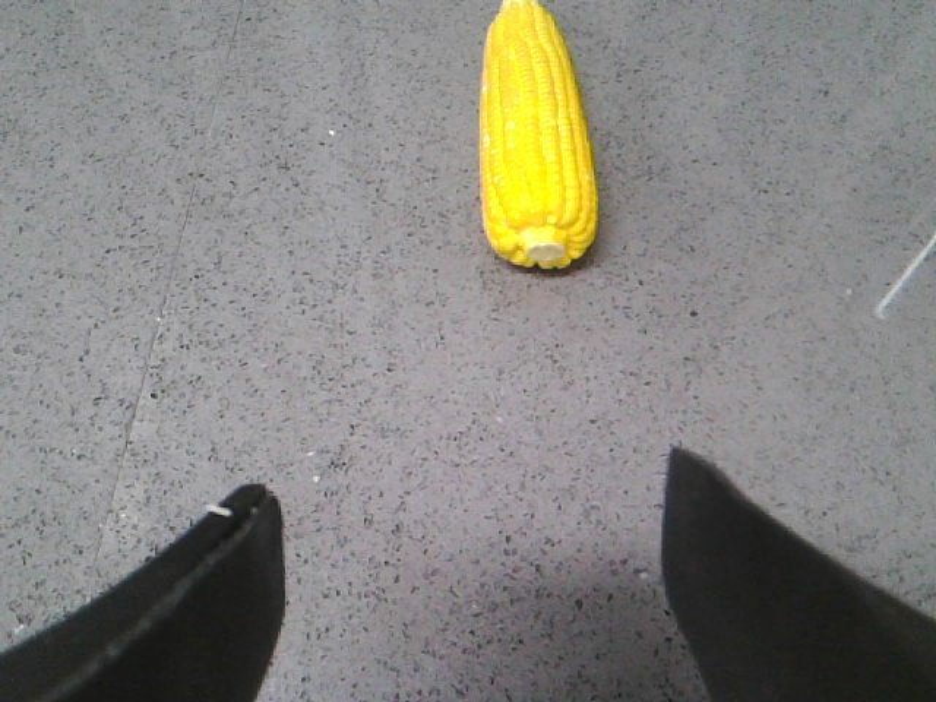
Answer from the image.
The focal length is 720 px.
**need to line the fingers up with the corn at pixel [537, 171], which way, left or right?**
right

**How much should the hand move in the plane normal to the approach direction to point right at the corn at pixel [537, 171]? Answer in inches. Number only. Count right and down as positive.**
1.1, -1.1

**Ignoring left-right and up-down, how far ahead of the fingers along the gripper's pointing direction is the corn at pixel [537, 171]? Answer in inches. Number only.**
8.5

